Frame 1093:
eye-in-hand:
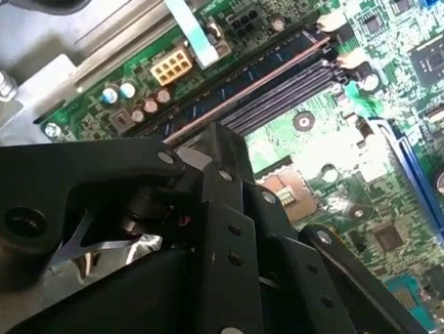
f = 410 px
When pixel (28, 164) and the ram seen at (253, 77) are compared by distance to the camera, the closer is pixel (28, 164).
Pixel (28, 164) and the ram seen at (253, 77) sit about 12.0 centimetres from each other.
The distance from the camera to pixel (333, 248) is 11.5 centimetres.
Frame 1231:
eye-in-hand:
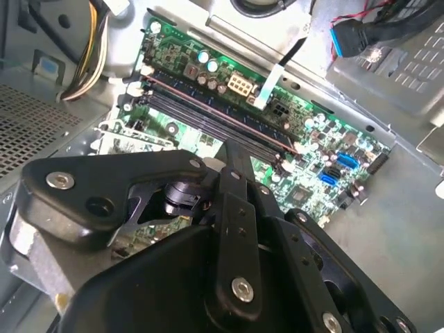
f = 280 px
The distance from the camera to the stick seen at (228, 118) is 22.1 centimetres.
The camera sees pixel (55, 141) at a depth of 18.7 centimetres.
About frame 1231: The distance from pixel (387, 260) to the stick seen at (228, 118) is 17.3 centimetres.
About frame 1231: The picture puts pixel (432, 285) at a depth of 18.2 centimetres.
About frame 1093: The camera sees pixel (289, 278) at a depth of 8.8 centimetres.
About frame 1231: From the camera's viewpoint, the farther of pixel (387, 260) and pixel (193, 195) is pixel (387, 260).
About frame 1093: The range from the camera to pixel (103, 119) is 21.9 centimetres.
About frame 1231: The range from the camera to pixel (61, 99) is 23.2 centimetres.
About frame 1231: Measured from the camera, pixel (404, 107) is 13.3 centimetres away.
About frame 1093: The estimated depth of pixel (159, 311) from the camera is 7.2 centimetres.
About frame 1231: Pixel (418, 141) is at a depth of 11.8 centimetres.
